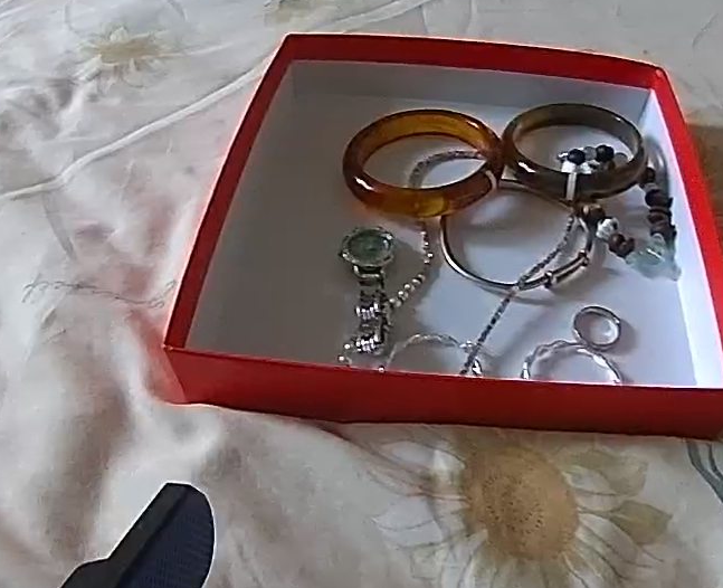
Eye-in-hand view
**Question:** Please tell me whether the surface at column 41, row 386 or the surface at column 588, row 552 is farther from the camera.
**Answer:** I think the surface at column 41, row 386.

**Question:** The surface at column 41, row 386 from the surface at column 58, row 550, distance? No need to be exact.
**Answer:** Roughly 7 cm.

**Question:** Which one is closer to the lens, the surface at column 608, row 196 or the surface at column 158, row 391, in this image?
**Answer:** That's the surface at column 158, row 391.

